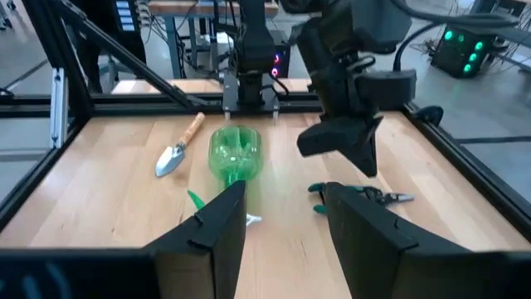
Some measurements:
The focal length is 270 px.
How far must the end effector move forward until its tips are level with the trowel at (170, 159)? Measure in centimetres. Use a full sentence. Projected onto the approach axis, the distance from the fingertips to the trowel at (170, 159) comes to 33.6 centimetres.
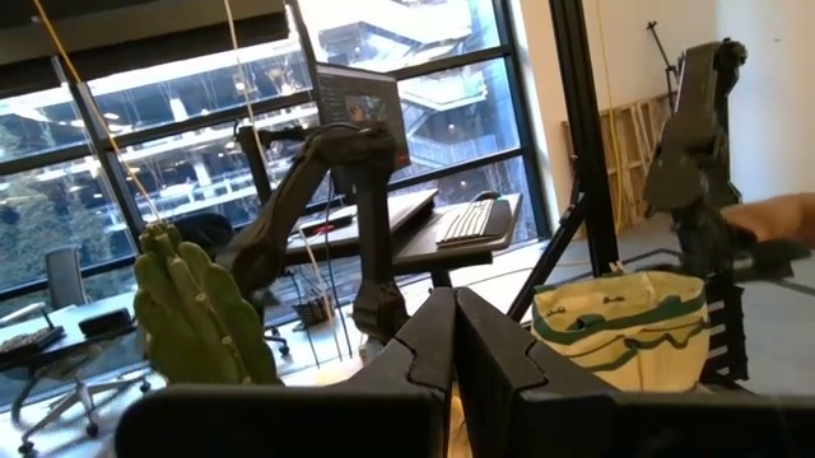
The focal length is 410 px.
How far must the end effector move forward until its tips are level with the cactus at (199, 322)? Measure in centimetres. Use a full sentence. Projected onto the approach axis, the distance from the fingertips to the cactus at (199, 322) comes to 13.0 centimetres.
